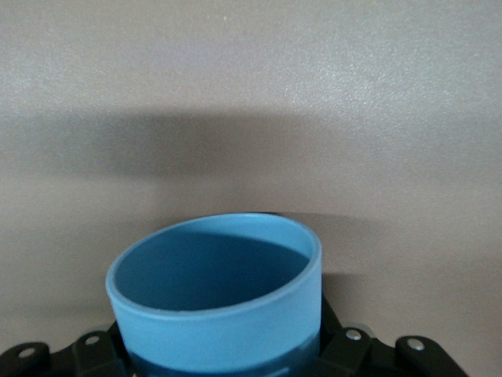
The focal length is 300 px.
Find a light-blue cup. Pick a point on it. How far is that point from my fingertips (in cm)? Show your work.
Where the fingertips would meet: at (232, 300), depth ≈ 16.4 cm
Light-blue cup: at (215, 294), depth ≈ 15.3 cm
Ahead = object depth − fingertip depth = 15.3 − 16.4 = -1.1 cm
Right of the fingertips ≈ -0.8 cm
Down from the fingertips ≈ -0.7 cm
Straight-line distance = √(ahead² + right² + down²) = √((-1.1)² + (-0.8)² + (-0.7)²) = 1.5 cm
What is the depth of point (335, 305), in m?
0.166
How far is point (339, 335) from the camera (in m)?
0.108
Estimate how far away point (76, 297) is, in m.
0.174
